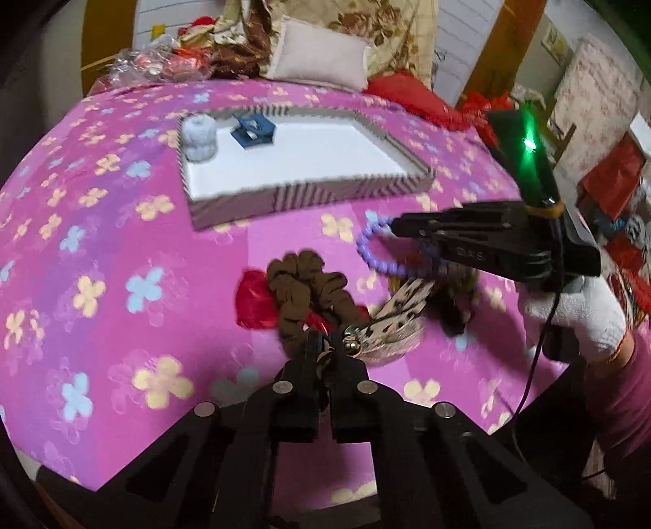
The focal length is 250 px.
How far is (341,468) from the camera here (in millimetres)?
129

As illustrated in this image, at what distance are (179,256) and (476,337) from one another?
293 mm

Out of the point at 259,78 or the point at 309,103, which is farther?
the point at 259,78

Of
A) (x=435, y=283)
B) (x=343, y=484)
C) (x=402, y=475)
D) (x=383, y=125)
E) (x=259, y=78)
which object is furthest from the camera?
(x=259, y=78)

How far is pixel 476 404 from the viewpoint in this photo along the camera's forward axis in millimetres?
174

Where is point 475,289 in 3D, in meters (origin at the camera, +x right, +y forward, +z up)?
(0.172, 0.252, -0.019)

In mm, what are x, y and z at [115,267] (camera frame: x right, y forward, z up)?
(-187, 164, 5)

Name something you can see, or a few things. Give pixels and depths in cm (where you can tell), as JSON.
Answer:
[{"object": "brown scrunchie", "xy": [309, 285], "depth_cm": 16.1}, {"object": "bracelet", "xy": [368, 256]}, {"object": "red bow", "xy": [254, 298], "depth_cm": 17.5}, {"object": "pink flowered cover", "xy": [101, 243]}, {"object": "leopard-print hair bow", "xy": [400, 302], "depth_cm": 18.1}]

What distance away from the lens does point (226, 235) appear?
215mm

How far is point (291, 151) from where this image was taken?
32.3cm

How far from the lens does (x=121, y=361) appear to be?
0.127 m

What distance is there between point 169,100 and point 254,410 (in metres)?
0.654

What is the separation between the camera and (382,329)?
15.0 cm

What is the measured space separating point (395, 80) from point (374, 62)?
20.9 cm

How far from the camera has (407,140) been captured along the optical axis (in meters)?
0.485

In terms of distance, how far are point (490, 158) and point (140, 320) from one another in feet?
3.407

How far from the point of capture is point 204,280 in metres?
0.184

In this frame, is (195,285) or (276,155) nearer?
(195,285)
